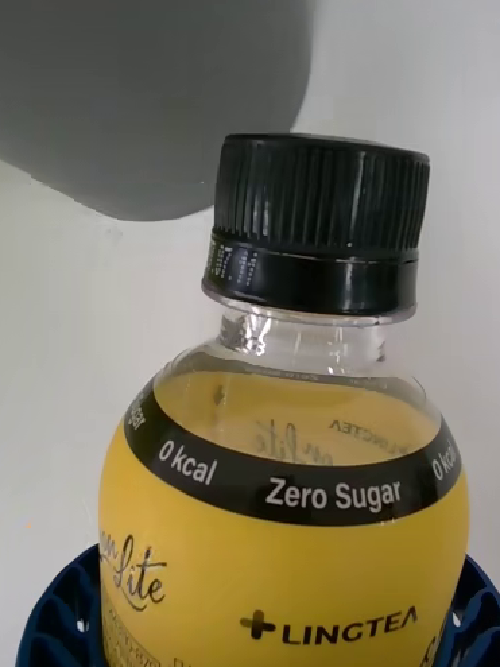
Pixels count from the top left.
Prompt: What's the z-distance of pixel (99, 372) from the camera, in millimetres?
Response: Depth: 265 mm.

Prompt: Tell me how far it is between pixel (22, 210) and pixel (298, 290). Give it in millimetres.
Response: Best guess: 261 mm.

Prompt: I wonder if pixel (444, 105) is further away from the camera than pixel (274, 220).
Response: yes

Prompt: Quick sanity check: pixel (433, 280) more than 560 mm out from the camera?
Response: no

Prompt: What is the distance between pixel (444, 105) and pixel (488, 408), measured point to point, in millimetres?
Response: Around 142 mm.

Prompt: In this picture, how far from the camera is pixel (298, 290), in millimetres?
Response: About 81 mm.

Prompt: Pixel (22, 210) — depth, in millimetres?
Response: The depth is 297 mm.

